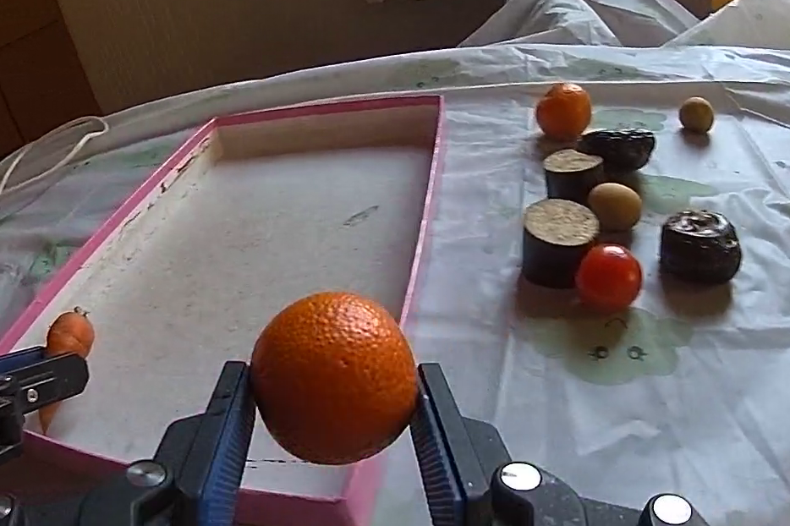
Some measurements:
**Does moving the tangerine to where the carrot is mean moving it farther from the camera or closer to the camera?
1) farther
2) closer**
2) closer

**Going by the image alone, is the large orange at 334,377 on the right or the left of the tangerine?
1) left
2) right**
1) left

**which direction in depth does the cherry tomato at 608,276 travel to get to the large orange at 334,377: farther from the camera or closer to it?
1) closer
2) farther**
1) closer

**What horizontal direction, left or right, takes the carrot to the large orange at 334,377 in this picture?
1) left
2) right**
2) right

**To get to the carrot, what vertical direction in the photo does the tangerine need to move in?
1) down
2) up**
1) down

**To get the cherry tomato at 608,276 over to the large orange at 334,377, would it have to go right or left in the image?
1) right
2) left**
2) left

